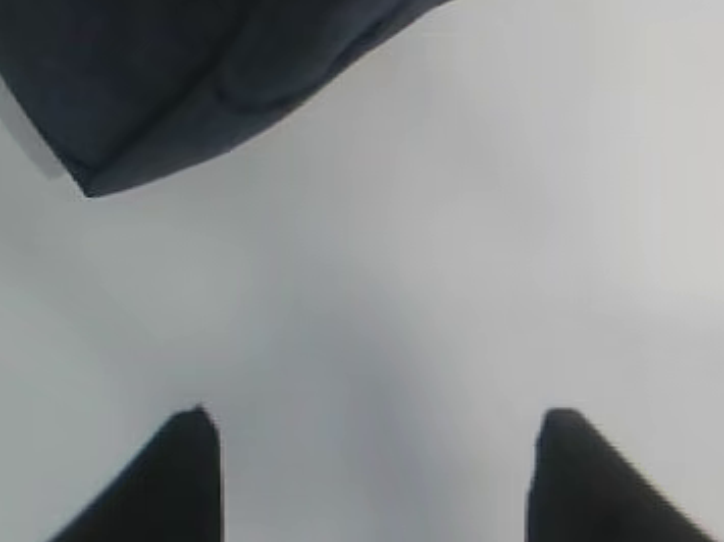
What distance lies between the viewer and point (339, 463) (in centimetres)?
22.6

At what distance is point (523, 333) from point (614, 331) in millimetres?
26

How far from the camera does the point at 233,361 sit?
0.221 metres

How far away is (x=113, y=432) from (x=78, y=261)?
0.037 meters

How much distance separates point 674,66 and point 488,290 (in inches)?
3.28

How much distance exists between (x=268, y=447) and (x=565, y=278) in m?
0.085

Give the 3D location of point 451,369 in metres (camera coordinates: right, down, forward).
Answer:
(0.021, 0.023, 0.237)

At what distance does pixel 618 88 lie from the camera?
0.260m

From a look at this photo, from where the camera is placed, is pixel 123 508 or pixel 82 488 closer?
pixel 123 508

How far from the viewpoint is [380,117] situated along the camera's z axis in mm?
238

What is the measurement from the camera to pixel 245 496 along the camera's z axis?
21.8 cm

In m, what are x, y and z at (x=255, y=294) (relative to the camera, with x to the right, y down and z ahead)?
(-0.024, 0.005, 0.224)

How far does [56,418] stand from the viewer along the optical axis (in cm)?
20.9

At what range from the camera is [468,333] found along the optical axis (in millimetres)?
239

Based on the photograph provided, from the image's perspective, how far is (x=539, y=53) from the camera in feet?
0.833

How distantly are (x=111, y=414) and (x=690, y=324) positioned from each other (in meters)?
0.147

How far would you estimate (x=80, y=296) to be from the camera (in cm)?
21.3

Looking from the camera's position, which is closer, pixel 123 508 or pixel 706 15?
pixel 123 508

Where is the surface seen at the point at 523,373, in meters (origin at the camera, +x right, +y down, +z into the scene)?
(0.039, 0.025, 0.244)

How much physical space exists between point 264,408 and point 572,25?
0.414 ft
